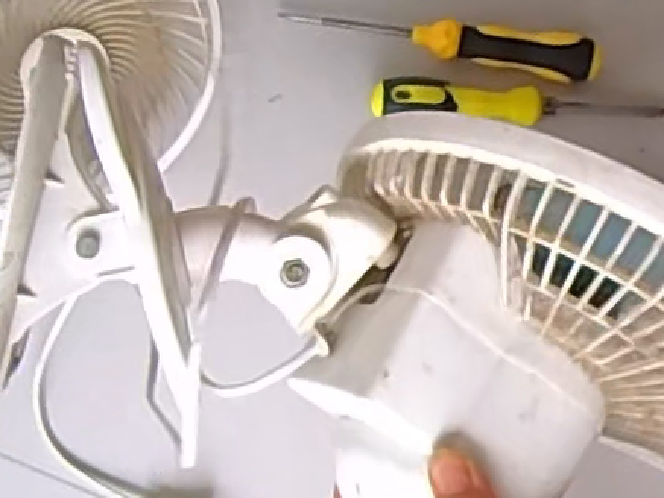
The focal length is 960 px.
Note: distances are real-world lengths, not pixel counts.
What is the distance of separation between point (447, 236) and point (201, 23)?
323 millimetres

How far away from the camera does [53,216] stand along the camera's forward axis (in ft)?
1.020

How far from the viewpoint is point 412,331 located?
0.332 m

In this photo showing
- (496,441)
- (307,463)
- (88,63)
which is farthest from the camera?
(307,463)

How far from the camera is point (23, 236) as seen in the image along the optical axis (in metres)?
0.291

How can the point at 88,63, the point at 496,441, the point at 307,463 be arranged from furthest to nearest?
1. the point at 307,463
2. the point at 496,441
3. the point at 88,63

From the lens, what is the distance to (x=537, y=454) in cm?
34.4

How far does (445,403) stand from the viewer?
0.335m

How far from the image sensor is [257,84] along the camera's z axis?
617 mm

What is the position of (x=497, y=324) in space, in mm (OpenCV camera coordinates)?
(59, 27, 347)

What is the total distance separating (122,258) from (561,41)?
387 mm

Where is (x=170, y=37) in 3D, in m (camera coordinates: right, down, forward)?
(-0.104, -0.137, 0.617)

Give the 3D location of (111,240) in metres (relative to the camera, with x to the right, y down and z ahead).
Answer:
(-0.072, -0.003, 0.313)

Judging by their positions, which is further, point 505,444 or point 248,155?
point 248,155

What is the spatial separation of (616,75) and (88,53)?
435 mm

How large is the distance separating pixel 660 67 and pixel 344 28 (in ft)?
0.699

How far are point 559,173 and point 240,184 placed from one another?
0.354m

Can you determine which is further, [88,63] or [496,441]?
[496,441]

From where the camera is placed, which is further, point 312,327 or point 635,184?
point 312,327

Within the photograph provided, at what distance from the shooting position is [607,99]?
61.8cm

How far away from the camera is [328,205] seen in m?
0.351

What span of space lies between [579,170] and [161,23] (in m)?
0.382

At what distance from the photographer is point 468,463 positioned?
0.331 m
